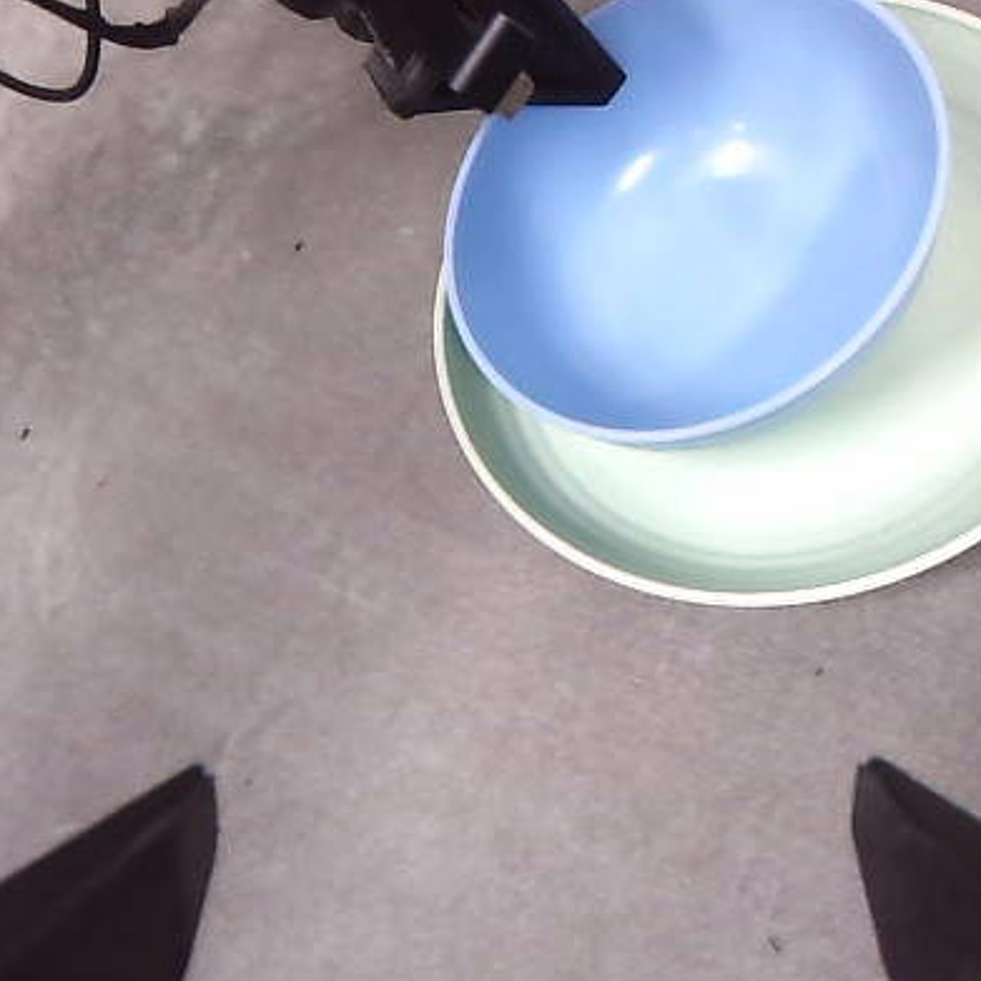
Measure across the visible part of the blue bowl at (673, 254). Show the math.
Real size: about 14.3 cm
Opposite edges: (513, 400), (888, 16)
Apparent size = sqrt((888 - 513)^2 + (400 - 16)^2) = 537 px
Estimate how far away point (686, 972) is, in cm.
29.2
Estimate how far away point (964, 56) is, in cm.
34.1
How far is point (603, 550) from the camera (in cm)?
33.0
